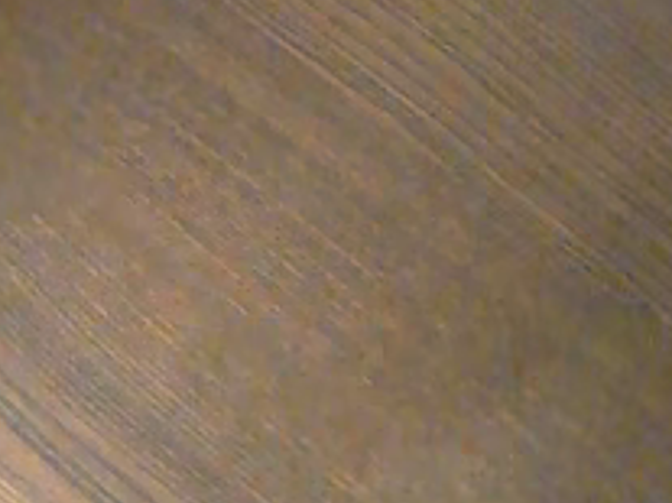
Query: Tell me the distance from the camera to the spot at pixel (319,494).
Result: 35.0 cm
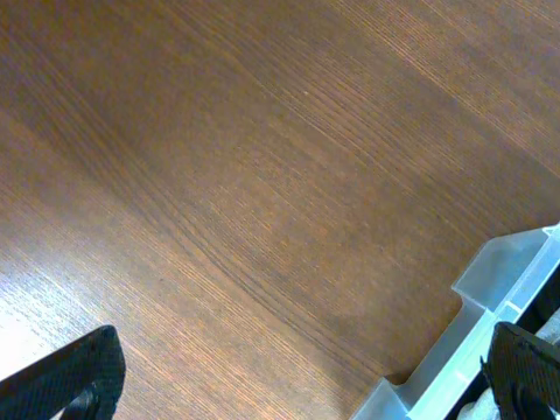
Query: Tell me the distance from the camera to the spot at pixel (448,379).
Result: 21.7 cm
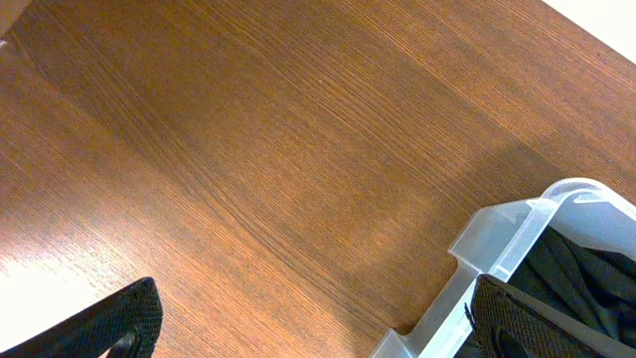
Query: Tell me the distance from the camera to the spot at pixel (599,180).
Result: 35.0 cm
